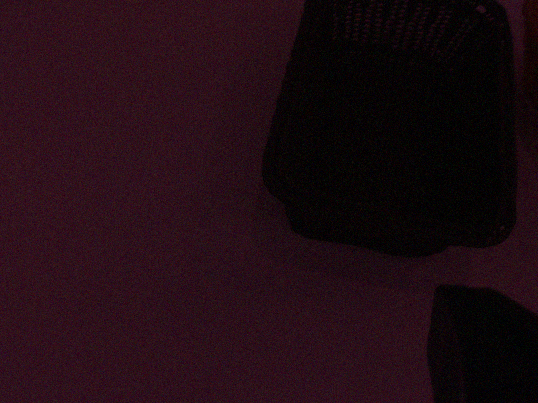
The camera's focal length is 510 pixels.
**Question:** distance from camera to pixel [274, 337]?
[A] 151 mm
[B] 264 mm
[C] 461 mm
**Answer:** [C]

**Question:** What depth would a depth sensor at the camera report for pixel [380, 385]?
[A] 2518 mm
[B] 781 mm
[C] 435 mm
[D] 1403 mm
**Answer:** [C]

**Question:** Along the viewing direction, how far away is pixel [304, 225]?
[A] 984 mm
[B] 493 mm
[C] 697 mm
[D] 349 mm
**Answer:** [B]

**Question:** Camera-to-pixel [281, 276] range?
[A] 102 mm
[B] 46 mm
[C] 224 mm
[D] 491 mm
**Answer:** [D]

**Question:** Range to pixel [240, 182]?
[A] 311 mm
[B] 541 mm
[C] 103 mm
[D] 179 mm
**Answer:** [B]

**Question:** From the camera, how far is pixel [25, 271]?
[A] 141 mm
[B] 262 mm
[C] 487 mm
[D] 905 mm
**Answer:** [C]

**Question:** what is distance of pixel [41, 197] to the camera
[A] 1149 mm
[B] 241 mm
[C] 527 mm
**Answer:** [C]

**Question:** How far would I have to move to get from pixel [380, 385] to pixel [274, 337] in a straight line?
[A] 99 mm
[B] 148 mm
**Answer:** [A]

